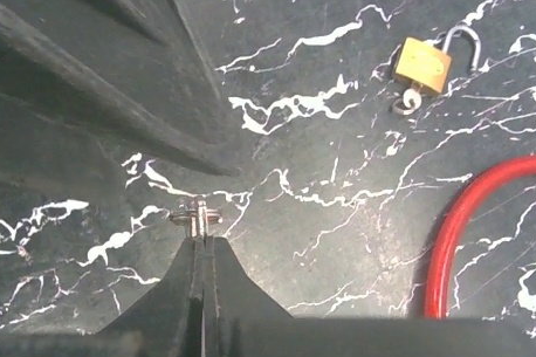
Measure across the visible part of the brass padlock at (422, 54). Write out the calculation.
Physical size ≈ 4.0 cm
Edge pixels: (411, 38), (444, 84)
Apparent size = √((444 - 411)² + (84 - 38)²) = 57 px
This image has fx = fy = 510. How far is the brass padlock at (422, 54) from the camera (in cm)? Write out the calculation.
Depth = focal length × physical size / apparent size = 510 × 4.0 / 57 = 35.8 cm
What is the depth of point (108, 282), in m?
0.31
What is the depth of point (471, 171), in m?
0.35
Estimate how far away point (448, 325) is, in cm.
3.7
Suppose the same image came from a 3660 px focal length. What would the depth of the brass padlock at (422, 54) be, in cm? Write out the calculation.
Depth = focal length × physical size / apparent size = 3660 × 4.0 / 57 = 256.8 cm
